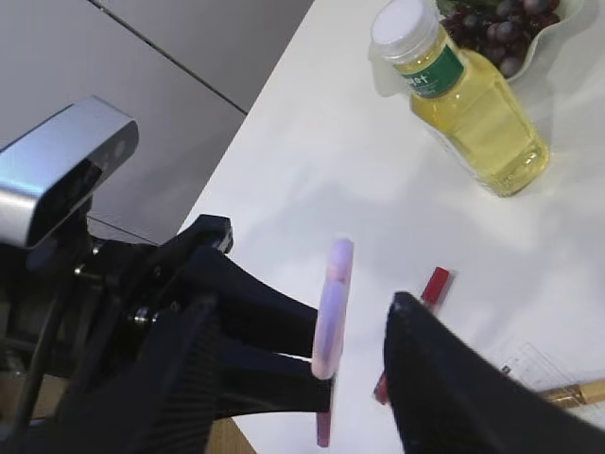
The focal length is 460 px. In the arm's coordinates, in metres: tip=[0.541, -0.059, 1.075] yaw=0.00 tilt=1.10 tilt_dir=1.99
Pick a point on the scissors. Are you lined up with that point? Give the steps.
Scissors: at (332, 304)
Where the gripper would land if it went straight down: (561, 410)
Error right in the picture ≈ -0.009 m
Error up in the picture ≈ 0.010 m
Picture right, in the arm's axes = (cos(yaw), sin(yaw)) = (cos(0.00), sin(0.00)) = (1.000, 0.000)
Picture up, in the arm's axes = (-sin(yaw), cos(yaw)) = (0.000, 1.000)
Move = error right · picture right + error up · picture up = -0.009 · (1.000, 0.000) + 0.010 · (0.000, 1.000) = (-0.009, 0.010) m
New position = tip + move = (0.541, -0.059) + (-0.009, 0.010) = (0.532, -0.049) m
Length of the move = √((-0.009)² + 0.010²) = 0.013 m
Lined up (within 0.02 m)? 0.013 < 0.02, so yes
